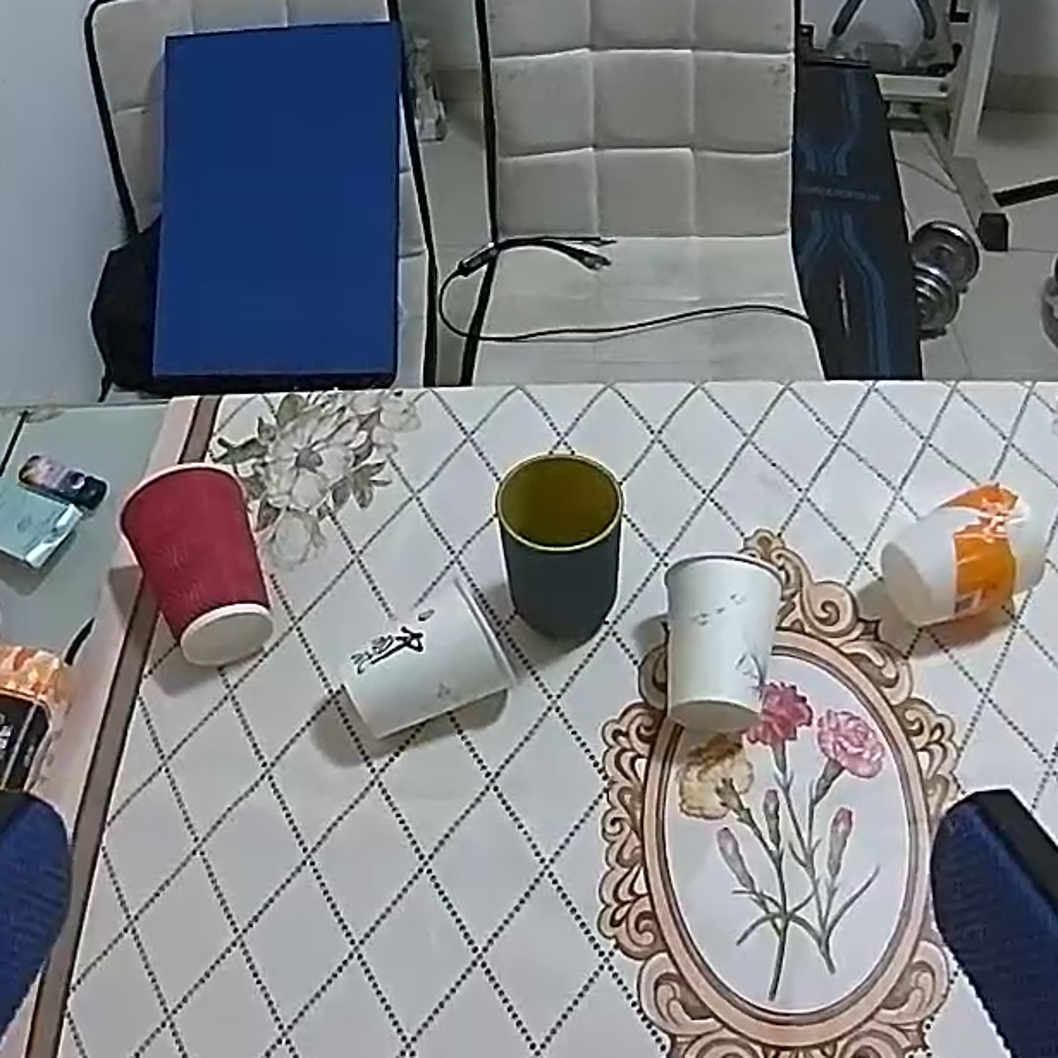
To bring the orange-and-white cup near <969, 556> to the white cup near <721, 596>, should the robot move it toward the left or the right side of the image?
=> left
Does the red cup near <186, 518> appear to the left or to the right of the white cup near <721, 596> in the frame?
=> left
